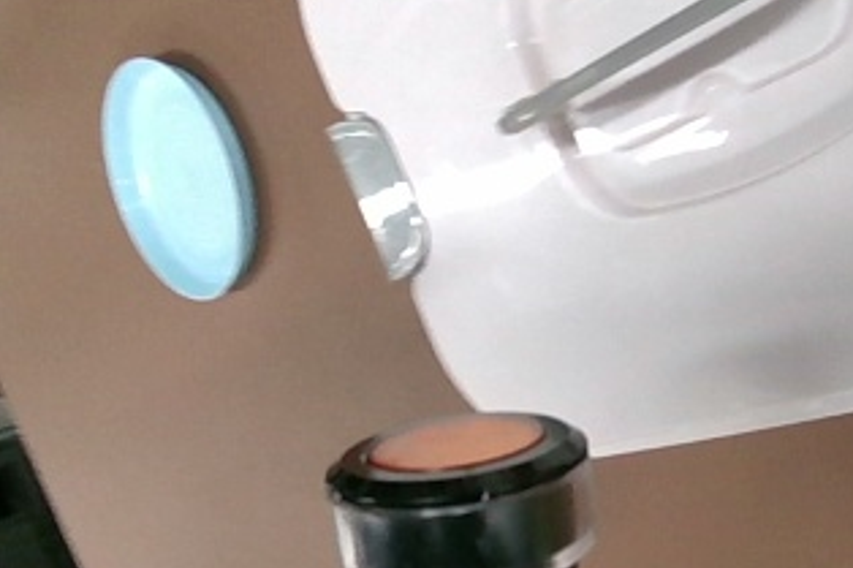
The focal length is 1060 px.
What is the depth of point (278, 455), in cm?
84.9
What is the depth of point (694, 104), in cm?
30.4
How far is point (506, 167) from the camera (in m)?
0.359
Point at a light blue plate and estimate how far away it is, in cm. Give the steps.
Pixel: (172, 150)
Edges: (139, 57), (218, 294)
Apparent size = √((218 - 139)² + (294 - 57)²) = 250 px
Actual size ≈ 18.4 cm
Depth = focal length × actual size / apparent size = 1060 × 18.4 / 250 = 78.0 cm
